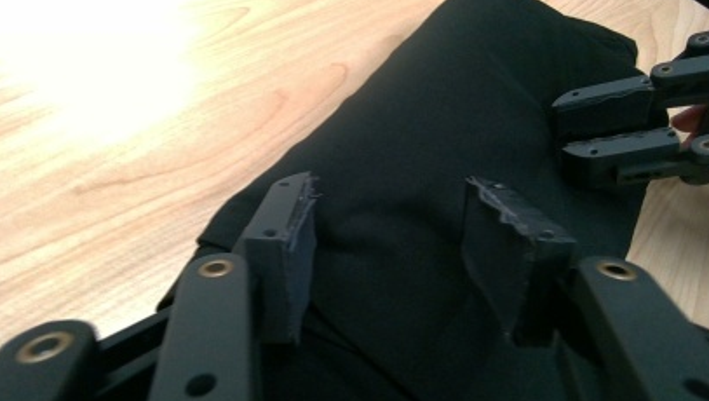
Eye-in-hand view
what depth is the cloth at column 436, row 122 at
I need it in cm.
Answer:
18 cm
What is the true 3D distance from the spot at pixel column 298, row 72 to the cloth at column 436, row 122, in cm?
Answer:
8 cm
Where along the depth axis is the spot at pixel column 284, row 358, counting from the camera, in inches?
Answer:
4 in
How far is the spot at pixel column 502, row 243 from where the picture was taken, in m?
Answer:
0.09 m
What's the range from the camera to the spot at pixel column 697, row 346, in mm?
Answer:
52 mm
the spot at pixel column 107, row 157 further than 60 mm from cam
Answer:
yes
